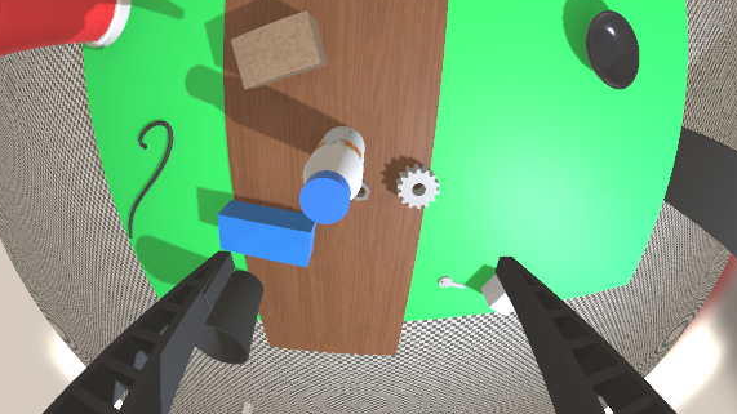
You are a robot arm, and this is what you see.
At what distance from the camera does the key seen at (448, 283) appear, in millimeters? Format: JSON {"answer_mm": 359}
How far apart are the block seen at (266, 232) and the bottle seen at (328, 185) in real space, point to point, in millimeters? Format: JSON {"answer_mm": 154}
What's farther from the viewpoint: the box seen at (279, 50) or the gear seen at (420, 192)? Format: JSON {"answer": "gear"}
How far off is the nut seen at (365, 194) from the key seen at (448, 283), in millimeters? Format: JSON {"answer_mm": 173}
